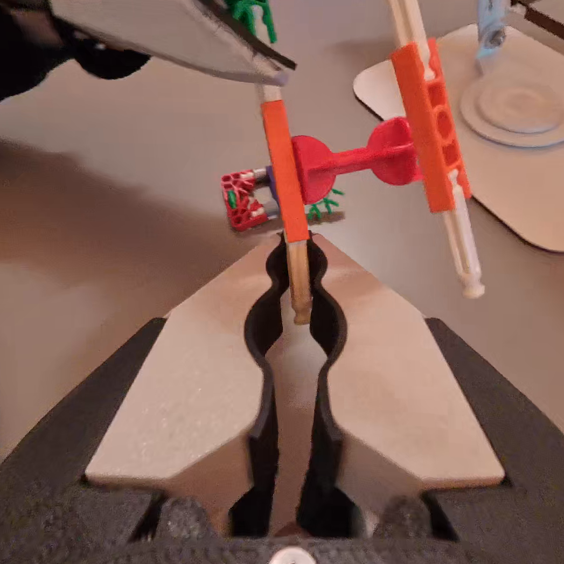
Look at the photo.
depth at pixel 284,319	9.8 in
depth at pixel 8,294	10.9 in
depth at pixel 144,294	10.5 in
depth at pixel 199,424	2.8 in
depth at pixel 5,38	10.6 in
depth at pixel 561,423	8.0 in
